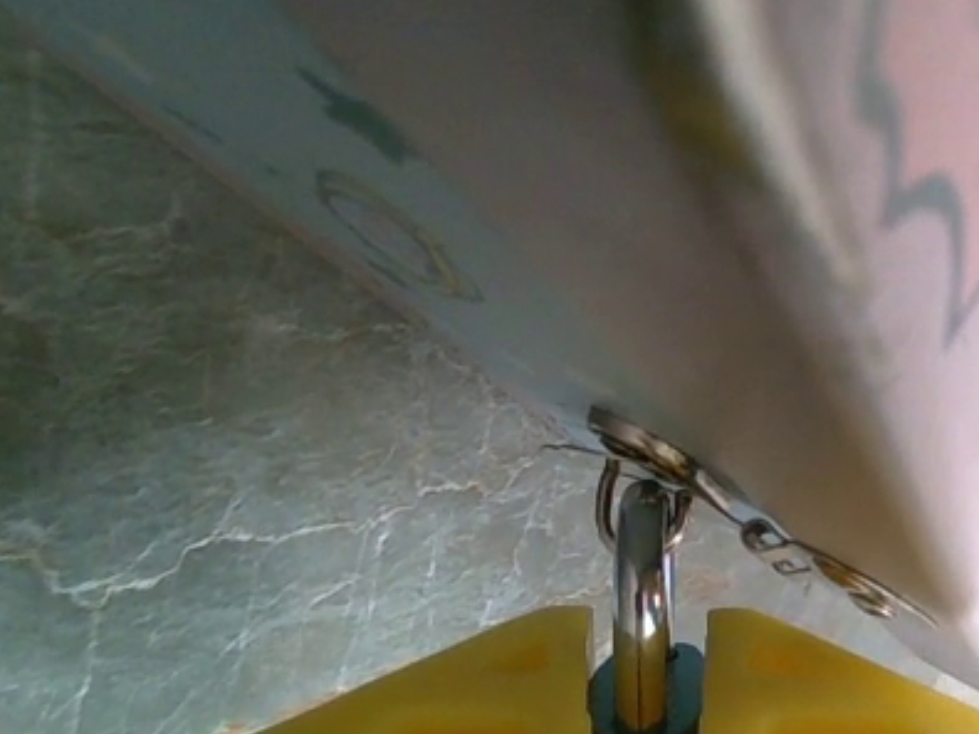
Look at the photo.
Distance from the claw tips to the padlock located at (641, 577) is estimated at 0.016 meters.
